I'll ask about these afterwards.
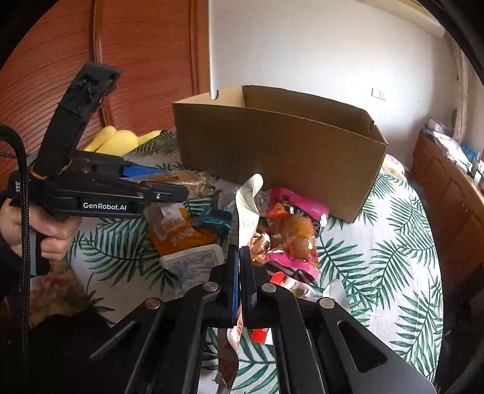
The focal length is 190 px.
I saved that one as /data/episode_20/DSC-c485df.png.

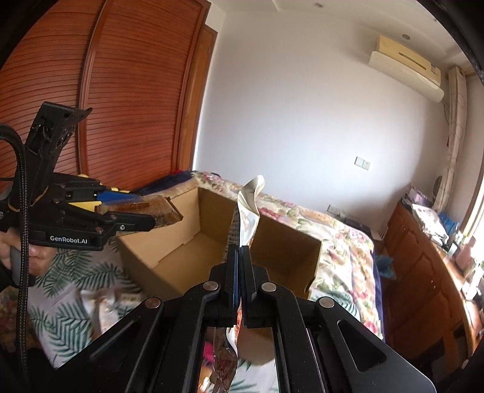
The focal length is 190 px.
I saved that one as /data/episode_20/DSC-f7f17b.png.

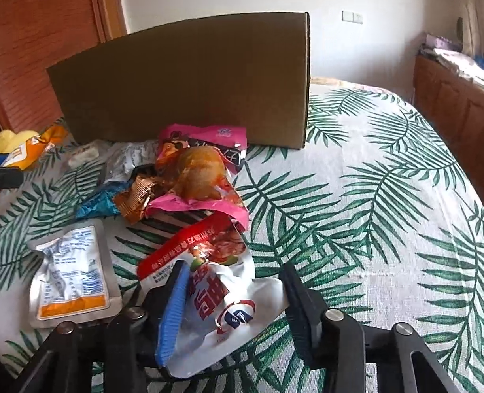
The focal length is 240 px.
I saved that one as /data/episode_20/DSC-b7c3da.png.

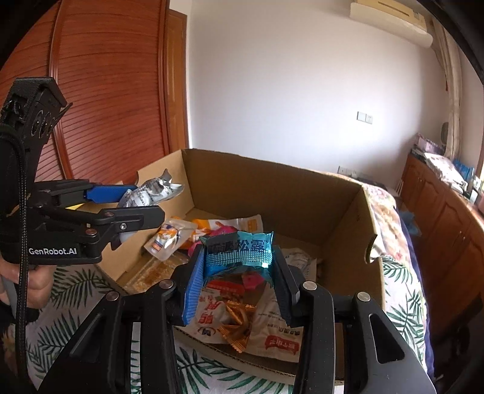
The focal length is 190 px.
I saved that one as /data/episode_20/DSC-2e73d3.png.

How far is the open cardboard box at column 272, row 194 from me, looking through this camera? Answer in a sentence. The camera is separated from the open cardboard box at column 272, row 194 by 28.2 cm.
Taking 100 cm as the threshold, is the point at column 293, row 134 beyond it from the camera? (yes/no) Yes.
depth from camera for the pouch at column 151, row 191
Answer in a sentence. The distance between the lens and the pouch at column 151, row 191 is 15.4 cm.
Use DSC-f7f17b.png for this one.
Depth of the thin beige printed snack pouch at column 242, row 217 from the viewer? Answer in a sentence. Measured from the camera, the thin beige printed snack pouch at column 242, row 217 is 13.5 cm away.
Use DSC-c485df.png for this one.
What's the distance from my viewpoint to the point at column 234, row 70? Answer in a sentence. Measured from the camera, the point at column 234, row 70 is 177.9 cm away.
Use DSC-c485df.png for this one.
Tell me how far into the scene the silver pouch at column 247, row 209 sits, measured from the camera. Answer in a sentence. The range from the camera to the silver pouch at column 247, row 209 is 14.4 cm.
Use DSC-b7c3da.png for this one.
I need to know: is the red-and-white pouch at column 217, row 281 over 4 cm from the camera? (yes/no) Yes.
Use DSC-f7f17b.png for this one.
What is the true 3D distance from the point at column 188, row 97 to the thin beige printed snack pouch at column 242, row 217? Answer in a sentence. The distance separating the point at column 188, row 97 and the thin beige printed snack pouch at column 242, row 217 is roughly 127.2 cm.
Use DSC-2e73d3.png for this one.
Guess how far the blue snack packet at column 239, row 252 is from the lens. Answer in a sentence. The blue snack packet at column 239, row 252 has a depth from the camera of 10.4 cm.
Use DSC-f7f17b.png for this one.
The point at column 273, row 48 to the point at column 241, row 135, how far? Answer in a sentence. The straight-line distance between the point at column 273, row 48 and the point at column 241, row 135 is 110.5 cm.
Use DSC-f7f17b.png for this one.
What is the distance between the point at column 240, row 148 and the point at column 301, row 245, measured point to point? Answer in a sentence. Between the point at column 240, row 148 and the point at column 301, row 245, the distance is 187.8 cm.
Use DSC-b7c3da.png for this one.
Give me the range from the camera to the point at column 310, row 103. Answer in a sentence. The distance between the lens and the point at column 310, row 103 is 29.9 cm.
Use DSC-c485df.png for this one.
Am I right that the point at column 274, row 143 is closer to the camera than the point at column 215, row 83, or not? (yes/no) Yes.
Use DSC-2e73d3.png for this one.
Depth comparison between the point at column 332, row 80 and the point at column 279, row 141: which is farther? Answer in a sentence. Out of the point at column 332, row 80 and the point at column 279, row 141, the one further from the camera is the point at column 279, row 141.
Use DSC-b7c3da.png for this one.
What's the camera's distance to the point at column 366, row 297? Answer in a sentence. The distance between the lens and the point at column 366, row 297 is 11.2 cm.
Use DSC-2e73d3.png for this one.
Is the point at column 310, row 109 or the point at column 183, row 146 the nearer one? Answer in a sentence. Of the two, the point at column 310, row 109 and the point at column 183, row 146, the one nearest the camera is the point at column 310, row 109.
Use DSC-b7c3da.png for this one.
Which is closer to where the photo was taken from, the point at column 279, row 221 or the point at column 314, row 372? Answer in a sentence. Weighing the point at column 279, row 221 against the point at column 314, row 372 for camera distance, the nearer is the point at column 314, row 372.
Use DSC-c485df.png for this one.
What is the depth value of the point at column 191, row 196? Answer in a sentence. The estimated depth of the point at column 191, row 196 from the camera is 19.8 cm.
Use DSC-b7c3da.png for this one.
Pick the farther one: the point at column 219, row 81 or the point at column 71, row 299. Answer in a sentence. For the point at column 219, row 81 versus the point at column 71, row 299, the deeper object is the point at column 219, row 81.
